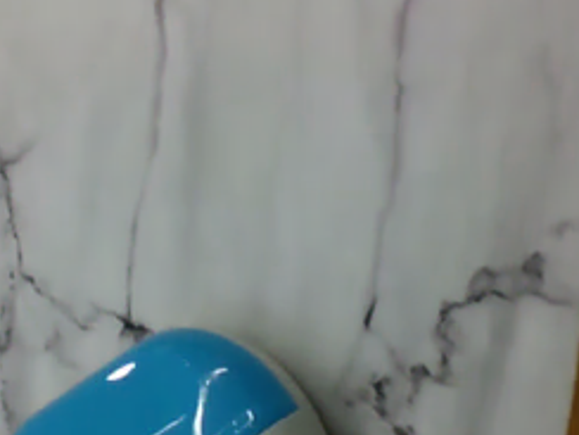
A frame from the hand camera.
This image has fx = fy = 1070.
### please estimate depth for the spot at pixel (65, 253)
Measure in cm. Answer in JSON.
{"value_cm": 37.5}

### what is distance of the spot at pixel (428, 191) to the camera
Measure in cm. Answer in JSON.
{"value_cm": 28.3}

### distance camera the spot at pixel (195, 60)
Measure in cm. Answer in JSON.
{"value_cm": 32.8}

### which one is more distant the spot at pixel (79, 91) or the spot at pixel (224, 376)
Answer in JSON.
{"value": "spot at pixel (79, 91)"}

### What's the camera's distance to the spot at pixel (13, 53), in cm? Answer in JSON.
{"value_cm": 38.1}

### How far is the spot at pixel (352, 72) from me, looking through this camera, in cm? Answer in JSON.
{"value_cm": 29.4}

